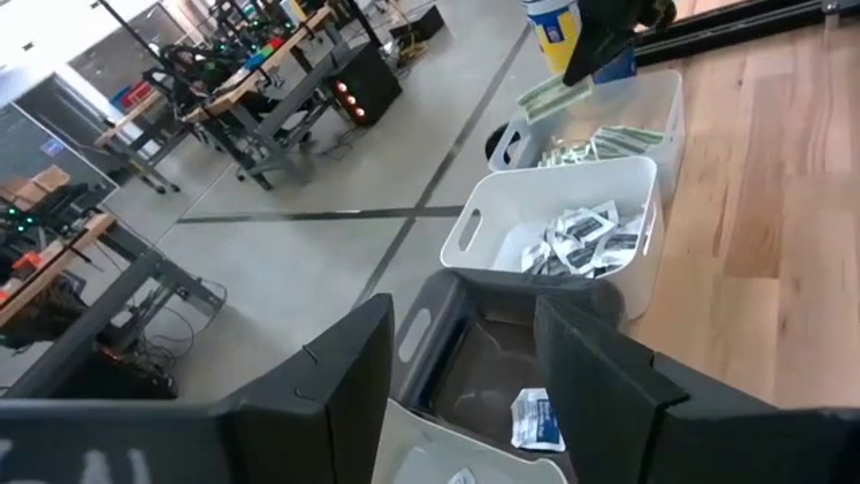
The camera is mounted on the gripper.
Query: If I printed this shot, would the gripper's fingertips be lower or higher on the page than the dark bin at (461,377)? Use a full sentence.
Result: The gripper's fingertips are higher in the shot.
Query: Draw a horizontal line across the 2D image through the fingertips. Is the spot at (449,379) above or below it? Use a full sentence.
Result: In the 2D image, the spot at (449,379) is below the fingertips.
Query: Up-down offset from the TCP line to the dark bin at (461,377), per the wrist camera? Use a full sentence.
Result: In the gripper frame, the vertical correction needed to align with the dark bin at (461,377) is 22.2 cm down.
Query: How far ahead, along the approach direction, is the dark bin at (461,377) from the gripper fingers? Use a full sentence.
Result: Looking down the gripper's axis, the fingertips are behind the dark bin at (461,377) by 27.6 cm.
